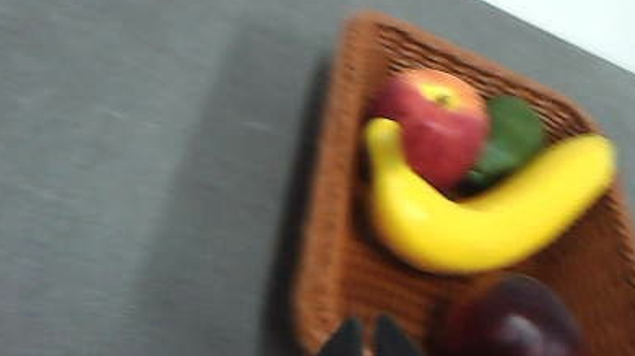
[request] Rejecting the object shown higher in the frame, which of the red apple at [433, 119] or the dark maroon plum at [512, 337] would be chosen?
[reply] the dark maroon plum
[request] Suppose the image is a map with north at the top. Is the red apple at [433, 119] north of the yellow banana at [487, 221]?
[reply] yes
